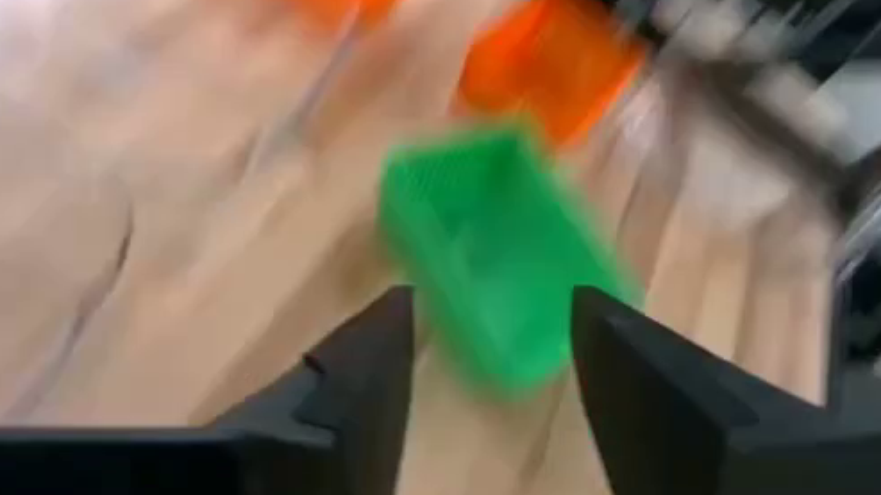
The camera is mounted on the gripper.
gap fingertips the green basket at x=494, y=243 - 32.7 cm
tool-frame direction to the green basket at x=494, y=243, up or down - down
